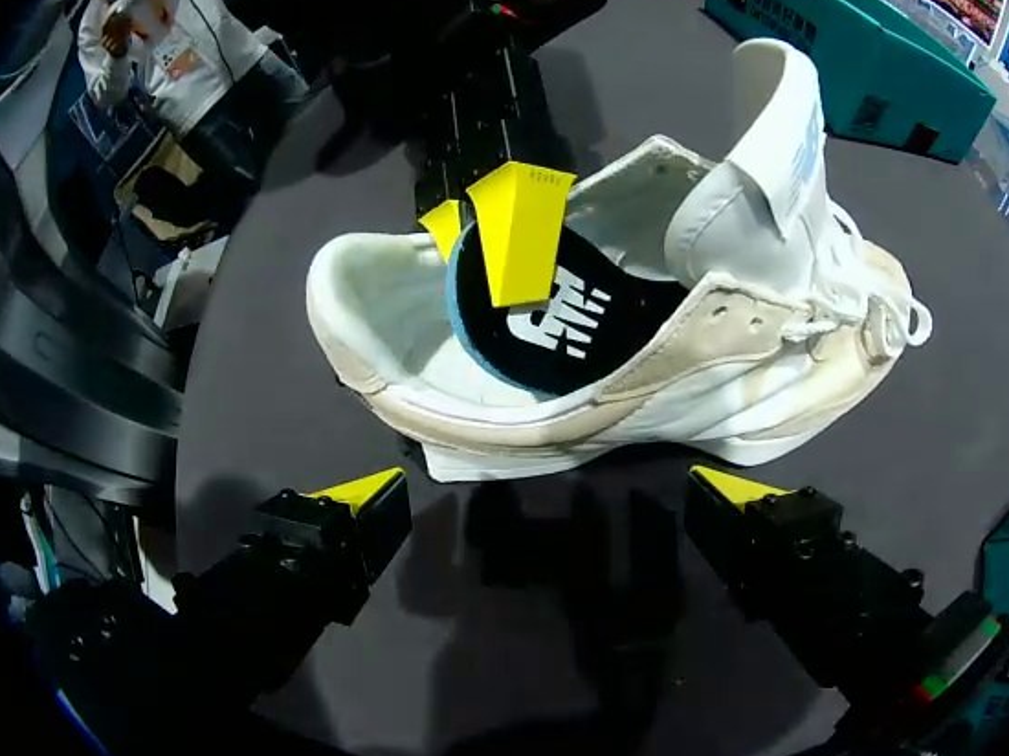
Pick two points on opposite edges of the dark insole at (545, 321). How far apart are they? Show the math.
Physical size ≈ 5.2 cm
Edge pixels: (514, 385), (584, 241)
Size in the image = sqrt((584 - 514)^2 + (385 - 241)^2) = 160 px
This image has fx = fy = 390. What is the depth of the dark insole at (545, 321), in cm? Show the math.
Distance = focal length * physical size / size in the image = 390 * 5.2 / 160 = 12.7 cm
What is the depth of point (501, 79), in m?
0.09
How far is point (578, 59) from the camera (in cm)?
34.3
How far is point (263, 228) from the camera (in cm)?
27.9
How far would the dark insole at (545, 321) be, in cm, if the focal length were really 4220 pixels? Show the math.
Distance = focal length * physical size / size in the image = 4220 * 5.2 / 160 = 137.2 cm
